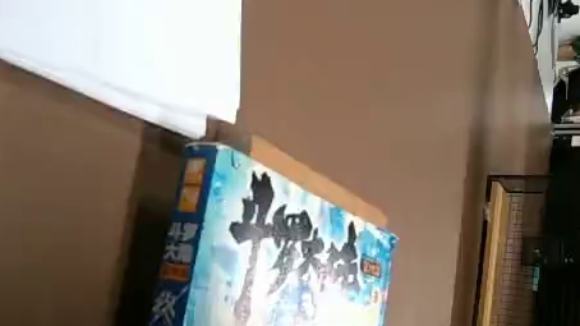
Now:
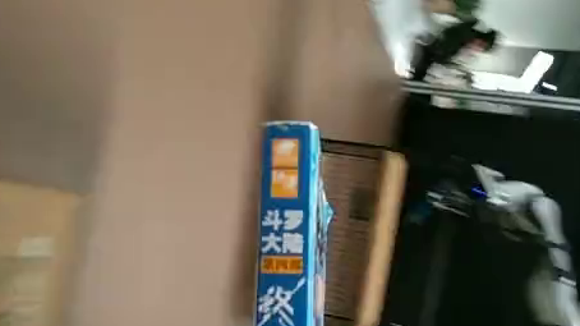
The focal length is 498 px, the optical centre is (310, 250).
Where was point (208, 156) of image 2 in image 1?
[443, 190]
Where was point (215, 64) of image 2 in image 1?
[448, 103]
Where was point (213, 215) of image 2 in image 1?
[444, 249]
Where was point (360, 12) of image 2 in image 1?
[529, 54]
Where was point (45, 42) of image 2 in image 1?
[367, 80]
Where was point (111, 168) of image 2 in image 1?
[394, 195]
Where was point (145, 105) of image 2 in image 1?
[412, 138]
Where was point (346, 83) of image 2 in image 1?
[520, 125]
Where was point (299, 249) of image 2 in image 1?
moved
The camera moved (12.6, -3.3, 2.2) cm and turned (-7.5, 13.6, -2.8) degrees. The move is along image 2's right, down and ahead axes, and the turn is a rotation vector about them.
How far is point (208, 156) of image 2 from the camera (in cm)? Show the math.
Match in image 1: (443, 190)
Lens distortion: small
With the camera's turn undone = (443, 190) rotated by (7.5, -13.6, 2.8) degrees = (328, 129)
Parallax in x = 328 − 208 = 120 px
Pixels from centre = 328 − 310 = 18 px
Depth = (focal length × move right − pixels from centre × move ahead) / parallax = (498 × 12.6 − 18 × 2.2) / 120 = (6274.8 − 39.6) / 120 = 6235.2 / 120 = 52.0 cm
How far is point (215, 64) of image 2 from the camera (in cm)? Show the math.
Match in image 1: (448, 103)
Lens distortion: small
With the camera's turn undone = (448, 103) rotated by (7.5, -13.6, 2.8) degrees = (338, 40)
Parallax in x = 338 − 215 = 123 px
Pixels from centre = 338 − 310 = 28 px
Depth = (focal length × move right − pixels from centre × move ahead) / parallax = (498 × 12.6 − 28 × 2.2) / 123 = (6274.8 − 61.6) / 123 = 6213.2 / 123 = 50.5 cm
